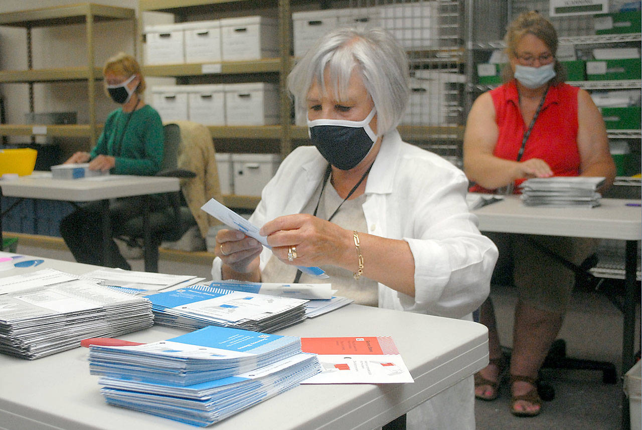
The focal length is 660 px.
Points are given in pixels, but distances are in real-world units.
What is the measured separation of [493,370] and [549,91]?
1.15 metres

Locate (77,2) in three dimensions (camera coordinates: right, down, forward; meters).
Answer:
(-2.19, -1.91, 5.96)

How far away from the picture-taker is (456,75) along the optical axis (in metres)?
3.45

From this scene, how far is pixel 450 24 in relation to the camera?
3.60 metres

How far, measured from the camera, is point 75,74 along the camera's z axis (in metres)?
5.19

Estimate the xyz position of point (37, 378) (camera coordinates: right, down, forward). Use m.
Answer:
(-0.35, 0.20, 0.83)

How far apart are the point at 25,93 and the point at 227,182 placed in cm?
295

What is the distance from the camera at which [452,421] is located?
1272 millimetres

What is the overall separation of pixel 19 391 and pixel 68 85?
5.65m

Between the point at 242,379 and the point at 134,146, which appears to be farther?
the point at 134,146

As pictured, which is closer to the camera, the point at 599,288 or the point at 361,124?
the point at 361,124

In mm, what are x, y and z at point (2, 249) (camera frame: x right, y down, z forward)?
(-1434, 153, 2980)

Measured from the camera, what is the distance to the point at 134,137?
3688 millimetres

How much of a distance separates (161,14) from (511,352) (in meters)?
3.88

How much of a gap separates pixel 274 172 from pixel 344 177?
8.84ft

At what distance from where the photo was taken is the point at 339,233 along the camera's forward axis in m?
1.19

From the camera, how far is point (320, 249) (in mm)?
1154

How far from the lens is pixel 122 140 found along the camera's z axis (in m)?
3.74

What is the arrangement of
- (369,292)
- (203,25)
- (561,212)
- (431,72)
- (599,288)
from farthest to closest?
(203,25), (431,72), (599,288), (561,212), (369,292)

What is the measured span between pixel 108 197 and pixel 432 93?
1.66 metres

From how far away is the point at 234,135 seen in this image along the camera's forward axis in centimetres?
440

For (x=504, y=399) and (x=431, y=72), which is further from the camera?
(x=431, y=72)

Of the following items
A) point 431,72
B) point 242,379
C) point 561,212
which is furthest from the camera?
point 431,72
